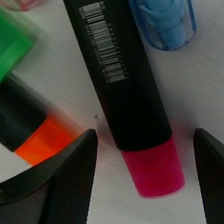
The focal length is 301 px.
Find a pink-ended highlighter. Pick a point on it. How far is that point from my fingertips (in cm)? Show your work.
Where the fingertips would meet: at (145, 127), depth ≈ 14.9 cm
Pink-ended highlighter: at (125, 83), depth ≈ 12.4 cm
Forward = object depth - fingertip depth = 12.4 - 14.9 = -2.5 cm
Right of the fingertips ≈ -0.8 cm
Down from the fingertips ≈ -2.1 cm
Straight-line distance = √(forward² + right² + down²) = √((-2.5)² + (-0.8)² + (-2.1)²) = 3.4 cm
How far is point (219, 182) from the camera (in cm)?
9.8
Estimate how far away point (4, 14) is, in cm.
12.6
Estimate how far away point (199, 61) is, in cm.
13.2
